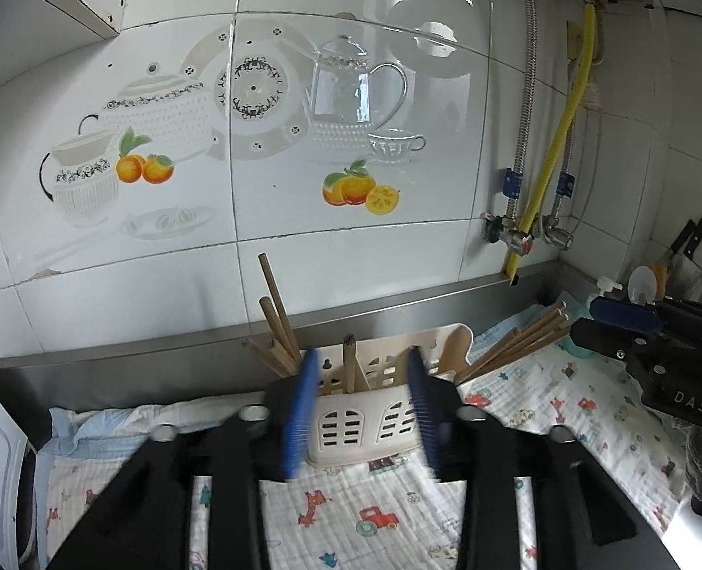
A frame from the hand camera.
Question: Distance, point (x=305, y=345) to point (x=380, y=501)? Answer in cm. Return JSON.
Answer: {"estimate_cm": 21.5}

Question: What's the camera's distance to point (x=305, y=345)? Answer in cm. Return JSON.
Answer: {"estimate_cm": 39.1}

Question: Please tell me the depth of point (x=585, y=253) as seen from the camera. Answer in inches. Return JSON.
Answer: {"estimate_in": 20.8}

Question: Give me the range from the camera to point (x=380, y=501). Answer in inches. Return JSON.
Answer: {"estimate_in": 11.0}

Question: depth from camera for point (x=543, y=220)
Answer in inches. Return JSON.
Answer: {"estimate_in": 18.8}

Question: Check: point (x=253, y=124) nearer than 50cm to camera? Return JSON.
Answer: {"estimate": true}

